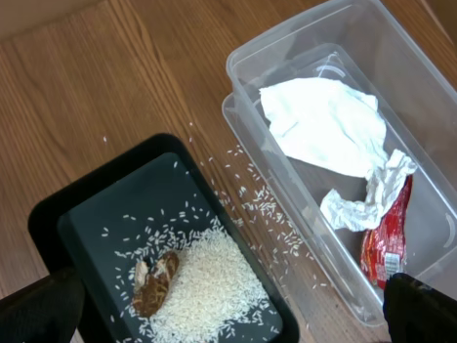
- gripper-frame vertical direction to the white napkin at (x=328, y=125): Down
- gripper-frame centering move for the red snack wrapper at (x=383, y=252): Right by 16.7cm, down by 16.5cm
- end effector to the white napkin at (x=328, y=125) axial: 30.7cm
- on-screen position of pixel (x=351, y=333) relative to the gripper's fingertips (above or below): Below
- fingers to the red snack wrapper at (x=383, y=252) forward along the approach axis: 21.2cm
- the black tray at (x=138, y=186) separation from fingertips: 31.3cm
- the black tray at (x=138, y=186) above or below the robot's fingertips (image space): Above
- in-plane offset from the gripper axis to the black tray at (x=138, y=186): Left by 11.8cm, down by 11.0cm
